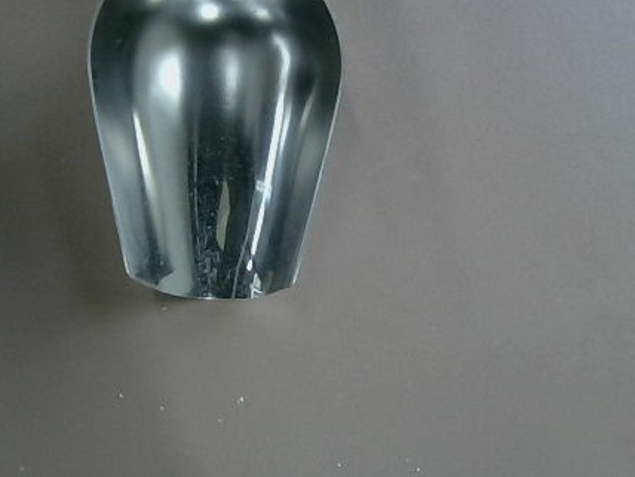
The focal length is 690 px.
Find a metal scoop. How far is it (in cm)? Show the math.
Pixel: (214, 63)
Endpoints: (92, 86), (339, 86)
Apparent size = 339 - 92 = 247 px
Actual size ~ 9.5 cm
Distance = focal length * actual size / apparent size = 690 * 9.5 / 247 = 26.5 cm
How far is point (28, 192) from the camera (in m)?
0.299
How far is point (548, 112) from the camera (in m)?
0.314
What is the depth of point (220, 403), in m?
0.311
